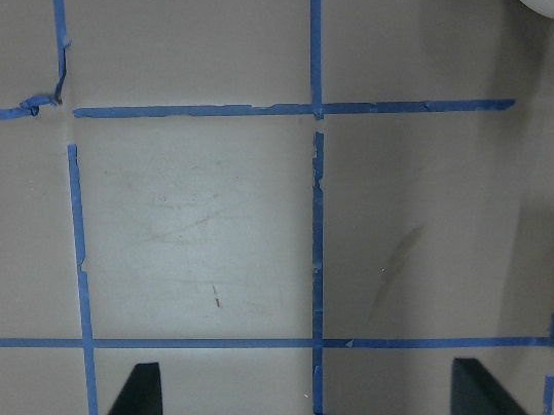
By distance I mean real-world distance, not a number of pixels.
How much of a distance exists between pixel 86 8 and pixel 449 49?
33.5cm

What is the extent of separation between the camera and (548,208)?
1.543 ft

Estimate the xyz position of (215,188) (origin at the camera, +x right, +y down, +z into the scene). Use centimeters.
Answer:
(-6.1, -1.9, 47.2)

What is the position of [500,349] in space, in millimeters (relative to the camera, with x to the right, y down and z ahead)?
(232, 148, 504)

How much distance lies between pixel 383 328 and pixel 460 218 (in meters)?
0.14

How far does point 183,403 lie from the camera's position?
52.5 cm

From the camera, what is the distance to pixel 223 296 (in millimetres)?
497

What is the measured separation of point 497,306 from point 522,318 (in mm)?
29

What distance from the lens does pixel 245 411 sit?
526mm

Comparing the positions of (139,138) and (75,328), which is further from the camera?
(75,328)

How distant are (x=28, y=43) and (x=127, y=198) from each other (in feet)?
0.56

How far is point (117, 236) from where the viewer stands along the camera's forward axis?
0.48 meters

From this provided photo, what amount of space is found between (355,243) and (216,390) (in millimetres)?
220

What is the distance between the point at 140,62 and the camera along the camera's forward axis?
44.6 centimetres

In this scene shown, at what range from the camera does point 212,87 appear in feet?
1.48

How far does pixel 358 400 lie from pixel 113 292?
11.18 inches

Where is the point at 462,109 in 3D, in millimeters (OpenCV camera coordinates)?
(173, -92, 451)

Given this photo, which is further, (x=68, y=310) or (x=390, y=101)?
(x=68, y=310)

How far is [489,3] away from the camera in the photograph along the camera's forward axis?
42.9 cm

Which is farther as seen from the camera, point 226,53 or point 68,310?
point 68,310

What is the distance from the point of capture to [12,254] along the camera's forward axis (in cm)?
49.2
